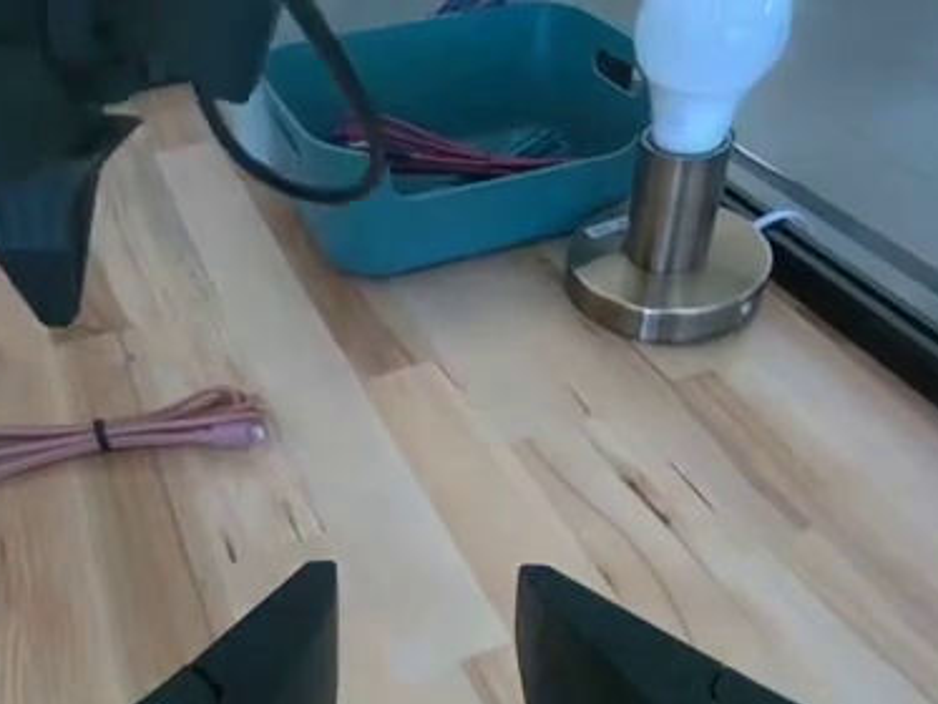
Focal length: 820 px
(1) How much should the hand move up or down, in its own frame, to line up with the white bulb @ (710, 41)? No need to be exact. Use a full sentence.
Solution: The up/down offset of the white bulb @ (710, 41) from the tool axis, in the gripper's own frame, is 4 inches up.
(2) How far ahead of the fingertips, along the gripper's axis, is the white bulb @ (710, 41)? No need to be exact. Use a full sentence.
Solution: Measured along the approach axis, the fingertips are short of the white bulb @ (710, 41) by 10 inches.
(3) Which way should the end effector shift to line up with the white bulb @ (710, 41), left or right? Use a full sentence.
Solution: The white bulb @ (710, 41) lies to the gripper's right.
